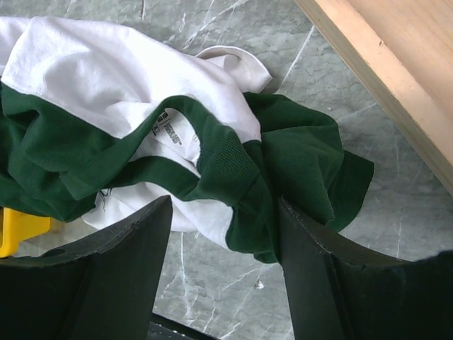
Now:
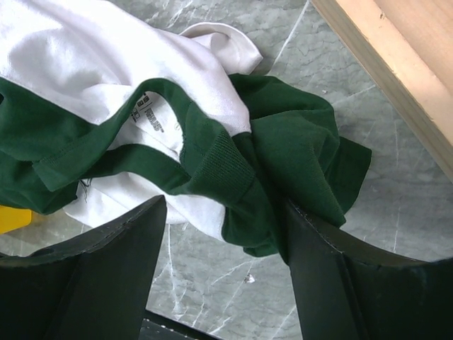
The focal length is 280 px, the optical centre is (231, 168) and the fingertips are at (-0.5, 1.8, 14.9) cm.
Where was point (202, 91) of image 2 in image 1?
[219, 103]
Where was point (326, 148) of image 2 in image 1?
[330, 158]
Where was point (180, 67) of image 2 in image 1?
[201, 83]
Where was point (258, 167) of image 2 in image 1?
[265, 172]
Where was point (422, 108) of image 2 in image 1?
[419, 126]
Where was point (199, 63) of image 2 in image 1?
[218, 78]
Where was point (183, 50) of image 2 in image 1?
[203, 68]
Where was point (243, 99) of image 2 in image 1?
[255, 114]
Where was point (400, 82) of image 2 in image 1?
[398, 102]
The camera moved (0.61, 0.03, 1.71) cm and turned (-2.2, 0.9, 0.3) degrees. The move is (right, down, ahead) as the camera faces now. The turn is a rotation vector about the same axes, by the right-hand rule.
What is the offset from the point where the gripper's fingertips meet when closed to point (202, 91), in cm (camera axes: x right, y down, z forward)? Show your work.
Match in image 1: (219, 103)
Lens distortion: small
Without the rotation = (219, 103) rotated by (2.2, -0.9, -0.3) degrees = (214, 92)
Shift in x = 214 - 202 = 12 px
Pixels from centre = 214 - 231 = -17 px
Depth = (focal length * move right - pixels from centre * move ahead) / shift = (280 * 0.61 - (-17) * 1.71) / 12 = (170.8 - (-29.07)) / 12 = 199.87 / 12 = 16.7 cm
Right of the camera = (x - centre x) * depth / focal length = (202 - 231) * 16.7 / 280 = -1.7 cm
Down from the camera = (y - centre y) * depth / focal length = (91 - 168) * 16.7 / 280 = -4.6 cm
Offset = (right, down, depth) - fingertips = (-1.7, -4.6, 16.7) - (-0.5, 1.8, 14.9) = (-1.2, -6.4, 1.8) cm
Is that point where the fingertips would close? no
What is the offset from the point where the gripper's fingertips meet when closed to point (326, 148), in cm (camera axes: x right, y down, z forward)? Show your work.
Match in image 1: (330, 158)
Lens distortion: small
Without the rotation = (330, 158) rotated by (2.2, -0.9, -0.3) degrees = (325, 147)
Shift in x = 325 - 326 = -1 px, too small to triangulate
Depth: about 16.2 cm
Right of the camera = (x - centre x) * depth / focal length = (326 - 231) * 16.2 / 280 = 5.5 cm
Down from the camera = (y - centre y) * depth / focal length = (148 - 168) * 16.2 / 280 = -1.2 cm
Offset = (right, down, depth) - fingertips = (5.5, -1.2, 16.2) - (-0.5, 1.8, 14.9) = (6.0, -3.0, 1.3) cm
Is that point where the fingertips would close? no
